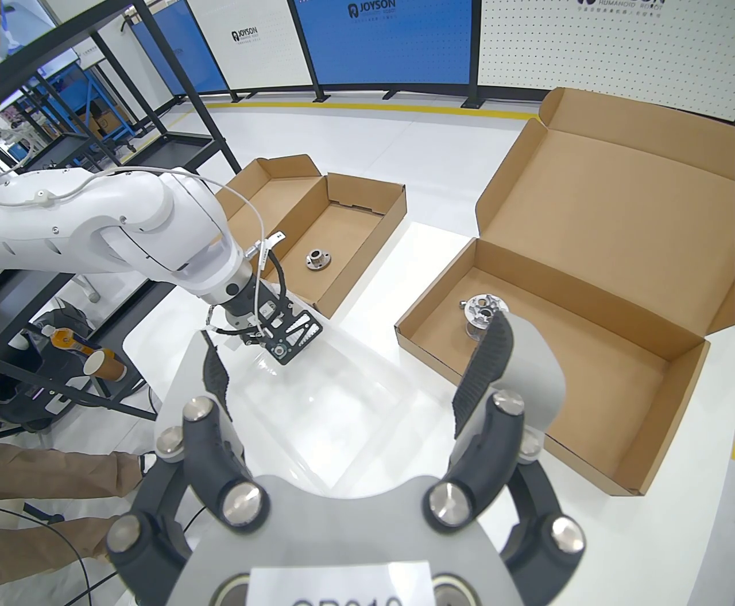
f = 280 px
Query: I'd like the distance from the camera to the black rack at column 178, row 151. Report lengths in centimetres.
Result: 76.0 cm
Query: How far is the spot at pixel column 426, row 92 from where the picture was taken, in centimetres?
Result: 177.2 cm
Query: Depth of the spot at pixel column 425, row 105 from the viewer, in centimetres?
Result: 179.1 cm
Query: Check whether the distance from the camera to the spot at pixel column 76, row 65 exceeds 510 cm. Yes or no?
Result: no
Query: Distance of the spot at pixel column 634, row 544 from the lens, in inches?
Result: 10.3 in
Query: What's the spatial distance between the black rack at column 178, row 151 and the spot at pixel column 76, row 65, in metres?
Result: 2.919 m
